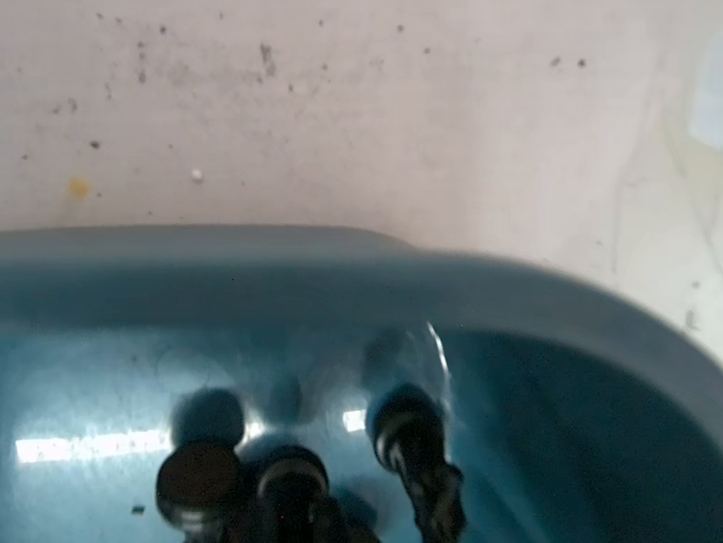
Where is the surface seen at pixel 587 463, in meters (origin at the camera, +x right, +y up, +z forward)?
(0.037, -0.030, 0.086)

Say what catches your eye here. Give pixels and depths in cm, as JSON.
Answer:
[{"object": "single black chessman", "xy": [290, 469], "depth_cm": 11.5}]

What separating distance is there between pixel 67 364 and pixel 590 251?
0.126 meters

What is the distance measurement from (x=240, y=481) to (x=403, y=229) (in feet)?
0.213

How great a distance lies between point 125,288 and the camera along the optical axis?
0.036 m

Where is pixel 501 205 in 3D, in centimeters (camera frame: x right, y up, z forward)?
(3.1, 1.4, 11.5)

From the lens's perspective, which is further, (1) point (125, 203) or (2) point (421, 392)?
(2) point (421, 392)

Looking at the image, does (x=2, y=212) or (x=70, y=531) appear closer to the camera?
(x=2, y=212)

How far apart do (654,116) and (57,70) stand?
0.130m

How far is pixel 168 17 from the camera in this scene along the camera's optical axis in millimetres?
87

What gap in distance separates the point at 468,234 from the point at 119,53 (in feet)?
0.277

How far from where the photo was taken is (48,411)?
10.1 centimetres

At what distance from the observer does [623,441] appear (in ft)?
0.242

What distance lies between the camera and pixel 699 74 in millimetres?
117

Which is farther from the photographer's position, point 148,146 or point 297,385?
point 297,385

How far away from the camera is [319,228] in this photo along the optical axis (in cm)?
10.6

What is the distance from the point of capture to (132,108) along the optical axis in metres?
0.090

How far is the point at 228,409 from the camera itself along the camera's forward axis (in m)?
0.111
